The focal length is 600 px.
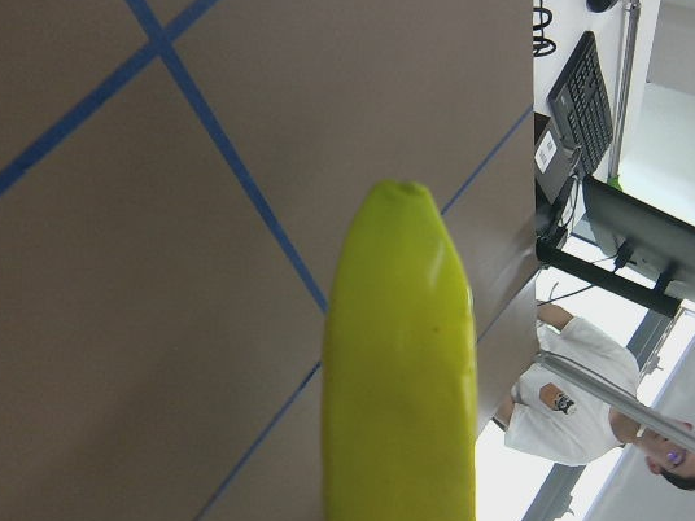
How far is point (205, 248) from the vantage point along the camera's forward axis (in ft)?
1.480

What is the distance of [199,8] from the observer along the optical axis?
1.176ft

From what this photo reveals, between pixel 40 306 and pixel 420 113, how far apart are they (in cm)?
38.0

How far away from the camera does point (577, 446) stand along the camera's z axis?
1.976 meters

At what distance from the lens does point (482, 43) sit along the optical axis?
2.023 ft

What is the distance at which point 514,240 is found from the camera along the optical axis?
952 millimetres

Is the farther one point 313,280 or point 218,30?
point 313,280

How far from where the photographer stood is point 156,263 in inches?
16.59

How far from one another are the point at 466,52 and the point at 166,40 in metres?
0.344

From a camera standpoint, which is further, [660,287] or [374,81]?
[660,287]

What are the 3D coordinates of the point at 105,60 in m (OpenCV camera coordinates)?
(-0.132, -0.109, 0.330)

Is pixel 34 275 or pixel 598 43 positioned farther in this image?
pixel 598 43

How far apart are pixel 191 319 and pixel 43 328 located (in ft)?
0.388

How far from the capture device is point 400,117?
22.21 inches

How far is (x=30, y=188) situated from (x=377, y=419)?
28.8 cm

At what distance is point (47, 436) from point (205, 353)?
13.3cm

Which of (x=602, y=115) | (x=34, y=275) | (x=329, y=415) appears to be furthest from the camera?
(x=602, y=115)

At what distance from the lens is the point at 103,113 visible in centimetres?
34.3

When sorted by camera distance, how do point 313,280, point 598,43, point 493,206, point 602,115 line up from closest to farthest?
point 313,280
point 493,206
point 598,43
point 602,115

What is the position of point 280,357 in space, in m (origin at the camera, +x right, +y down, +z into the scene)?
(-0.066, 0.095, 0.595)

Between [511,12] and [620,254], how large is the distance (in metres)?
0.732

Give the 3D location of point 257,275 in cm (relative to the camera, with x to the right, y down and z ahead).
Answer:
(-7.6, 1.3, 51.1)

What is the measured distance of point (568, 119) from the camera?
1.157 meters
